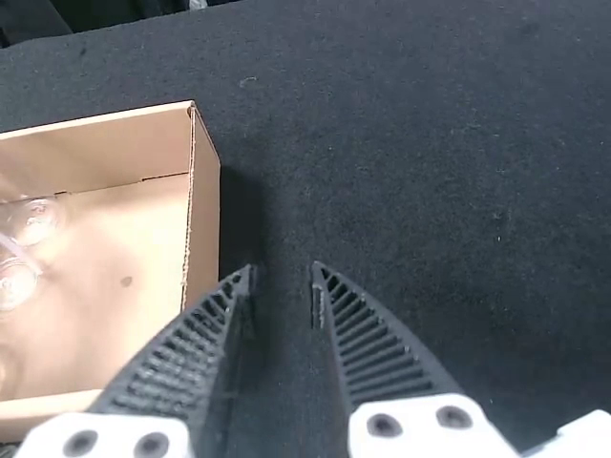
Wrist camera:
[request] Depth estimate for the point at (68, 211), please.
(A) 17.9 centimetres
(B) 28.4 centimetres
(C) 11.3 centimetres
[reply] (B) 28.4 centimetres
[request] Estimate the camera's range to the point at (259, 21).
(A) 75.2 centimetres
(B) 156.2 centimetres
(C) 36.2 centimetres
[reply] (C) 36.2 centimetres
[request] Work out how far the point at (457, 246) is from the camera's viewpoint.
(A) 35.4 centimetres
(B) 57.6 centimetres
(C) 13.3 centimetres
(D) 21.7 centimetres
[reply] (D) 21.7 centimetres
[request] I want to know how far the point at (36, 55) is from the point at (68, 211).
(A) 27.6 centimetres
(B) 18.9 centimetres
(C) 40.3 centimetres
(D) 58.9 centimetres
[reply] (B) 18.9 centimetres
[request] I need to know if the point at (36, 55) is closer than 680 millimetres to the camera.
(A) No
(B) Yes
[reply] (B) Yes
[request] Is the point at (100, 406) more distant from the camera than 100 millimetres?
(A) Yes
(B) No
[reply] (B) No
